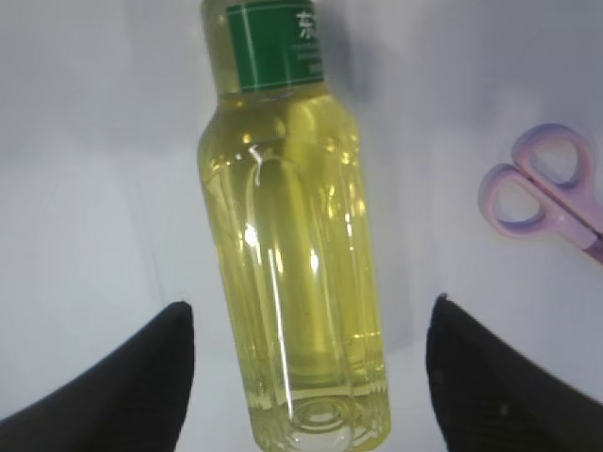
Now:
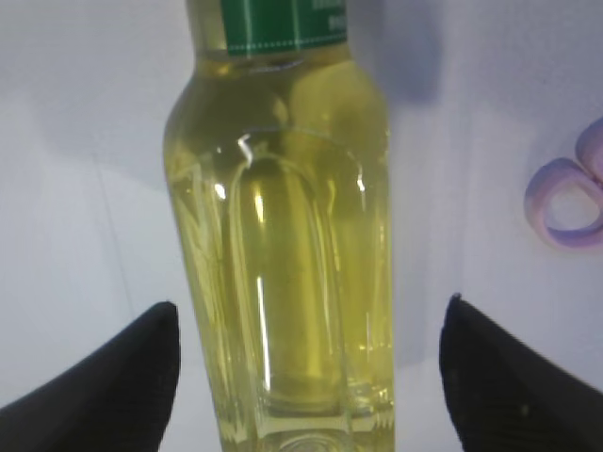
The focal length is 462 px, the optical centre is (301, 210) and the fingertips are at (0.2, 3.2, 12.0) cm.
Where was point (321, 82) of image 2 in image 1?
[308, 107]
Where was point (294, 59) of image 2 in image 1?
[287, 92]
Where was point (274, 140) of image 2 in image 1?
[277, 146]
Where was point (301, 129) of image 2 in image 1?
[296, 138]
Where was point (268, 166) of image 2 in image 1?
[273, 165]
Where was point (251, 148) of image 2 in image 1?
[259, 153]
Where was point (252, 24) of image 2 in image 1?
[258, 71]
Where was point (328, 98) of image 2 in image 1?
[312, 119]
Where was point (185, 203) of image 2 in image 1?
[215, 197]
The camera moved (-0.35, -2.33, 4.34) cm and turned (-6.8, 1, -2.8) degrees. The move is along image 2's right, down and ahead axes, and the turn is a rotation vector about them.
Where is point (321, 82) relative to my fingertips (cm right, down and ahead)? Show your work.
Match in image 1: (308, 107)
Lens distortion: small
With the camera's turn undone = (308, 107) rotated by (6.8, -1, 2.8) degrees = (307, 48)
Shift in y = 48 - 82 = -34 px
Pixels from centre = 48 - 210 = -162 px
Depth = (focal length * move down - pixels from centre * move ahead) / shift = (462 * (-2.33) - (-162) * 4.34) / (-34) = (-1076.46 - (-703.08)) / (-34) = -373.38 / (-34) = 11.0 cm
Right of the camera = (x - centre x) * depth / focal length = (321 - 301) * 11.0 / 462 = 0.5 cm
Down from the camera = (y - centre y) * depth / focal length = (82 - 210) * 11.0 / 462 = -3.0 cm
From the fingertips = (right, down, depth) - fingertips = (0.5, -3.0, 11.0) - (0.2, 3.2, 12.0) = (0.3, -6.2, -1.0) cm
Between the fingers? no
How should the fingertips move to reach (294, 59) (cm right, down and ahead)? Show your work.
Match in image 1: (287, 92)
Lens distortion: small
With the camera's turn undone = (287, 92) rotated by (6.8, -1, 2.8) degrees = (286, 31)
Shift in y = 31 - 59 = -28 px
Pixels from centre = 31 - 210 = -179 px
Depth = (focal length * move down - pixels from centre * move ahead) / shift = (462 * (-2.33) - (-179) * 4.34) / (-28) = (-1076.46 - (-776.86)) / (-28) = -299.6 / (-28) = 10.7 cm
Right of the camera = (x - centre x) * depth / focal length = (294 - 301) * 10.7 / 462 = -0.2 cm
Down from the camera = (y - centre y) * depth / focal length = (59 - 210) * 10.7 / 462 = -3.5 cm
From the fingertips = (right, down, depth) - fingertips = (-0.2, -3.5, 10.7) - (0.2, 3.2, 12.0) = (-0.4, -6.7, -1.3) cm
Between the fingers? no
